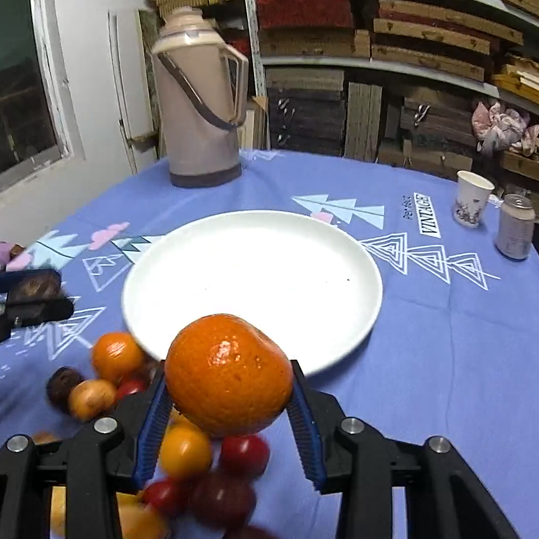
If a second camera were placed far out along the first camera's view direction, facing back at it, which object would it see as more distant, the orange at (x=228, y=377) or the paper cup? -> the orange
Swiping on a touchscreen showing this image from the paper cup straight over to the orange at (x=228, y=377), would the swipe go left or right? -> left
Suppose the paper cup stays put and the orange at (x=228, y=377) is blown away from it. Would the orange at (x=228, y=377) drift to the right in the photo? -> no
